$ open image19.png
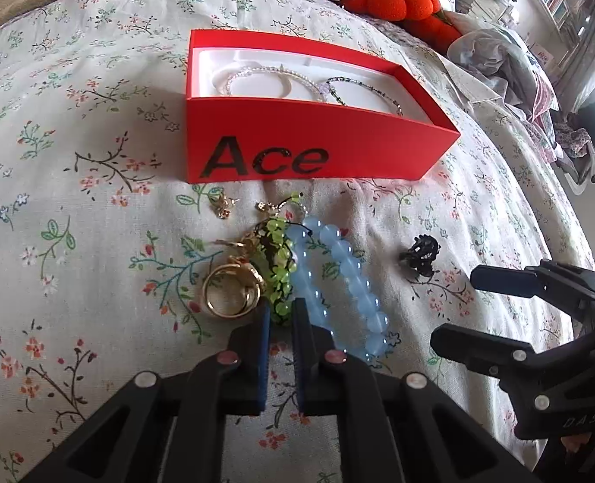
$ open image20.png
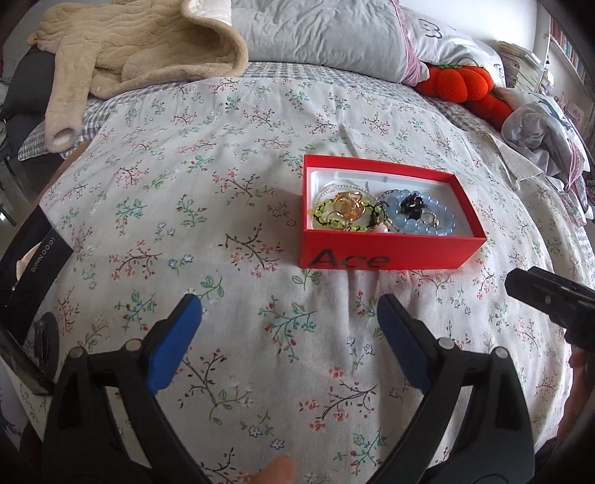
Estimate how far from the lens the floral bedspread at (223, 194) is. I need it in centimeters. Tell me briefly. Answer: The camera is 24.5 cm from the floral bedspread at (223, 194).
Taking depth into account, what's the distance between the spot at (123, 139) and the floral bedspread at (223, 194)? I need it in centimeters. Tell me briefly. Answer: It's about 31.7 cm.
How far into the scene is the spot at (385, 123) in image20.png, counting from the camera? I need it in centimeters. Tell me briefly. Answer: Somewhere near 37.9 cm.
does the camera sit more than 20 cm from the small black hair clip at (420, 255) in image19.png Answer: no
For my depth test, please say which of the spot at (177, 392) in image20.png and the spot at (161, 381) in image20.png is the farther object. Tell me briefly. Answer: Farther: the spot at (177, 392) in image20.png
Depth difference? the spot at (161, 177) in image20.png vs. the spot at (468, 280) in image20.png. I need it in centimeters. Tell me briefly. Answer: The spot at (161, 177) in image20.png sits 6.7 cm further back.
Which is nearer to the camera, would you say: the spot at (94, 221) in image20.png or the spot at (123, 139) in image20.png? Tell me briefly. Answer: The spot at (94, 221) in image20.png sits closer.
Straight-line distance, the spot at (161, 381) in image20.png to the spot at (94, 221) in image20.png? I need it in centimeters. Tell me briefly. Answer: It comes to 25.7 cm.
